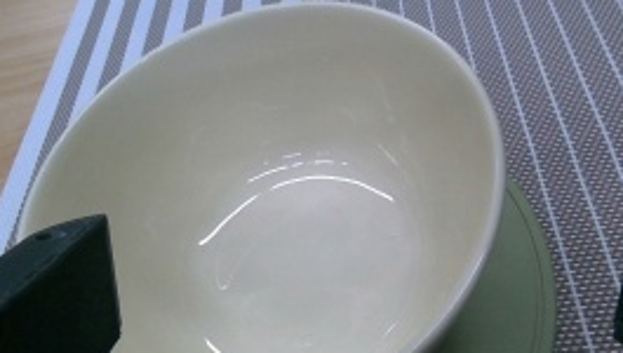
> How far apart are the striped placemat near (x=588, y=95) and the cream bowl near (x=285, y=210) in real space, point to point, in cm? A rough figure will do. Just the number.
12
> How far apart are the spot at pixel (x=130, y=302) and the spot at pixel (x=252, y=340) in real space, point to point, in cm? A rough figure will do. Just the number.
4
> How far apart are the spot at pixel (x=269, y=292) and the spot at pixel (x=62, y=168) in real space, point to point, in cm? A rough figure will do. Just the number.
7
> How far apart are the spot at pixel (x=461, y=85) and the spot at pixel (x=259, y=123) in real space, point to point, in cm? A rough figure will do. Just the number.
8
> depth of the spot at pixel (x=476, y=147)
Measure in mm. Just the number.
122
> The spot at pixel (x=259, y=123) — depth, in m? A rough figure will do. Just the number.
0.18
